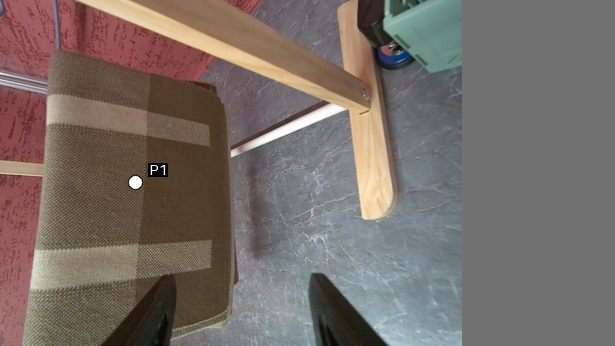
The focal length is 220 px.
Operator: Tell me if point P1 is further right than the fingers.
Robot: no
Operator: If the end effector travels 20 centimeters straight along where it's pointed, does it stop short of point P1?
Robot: no
